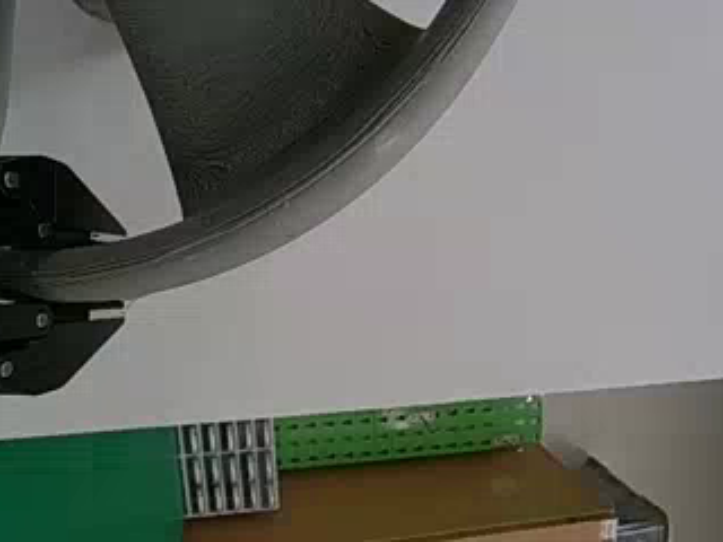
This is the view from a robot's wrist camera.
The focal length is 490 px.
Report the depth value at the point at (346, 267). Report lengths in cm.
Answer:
approximately 35.5 cm
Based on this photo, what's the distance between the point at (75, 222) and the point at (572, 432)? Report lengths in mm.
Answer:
approximately 1694 mm
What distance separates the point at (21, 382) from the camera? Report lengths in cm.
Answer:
approximately 10.8 cm
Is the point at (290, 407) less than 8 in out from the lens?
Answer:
nope
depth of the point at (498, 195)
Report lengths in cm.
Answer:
approximately 36.6 cm
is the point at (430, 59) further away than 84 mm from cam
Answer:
yep
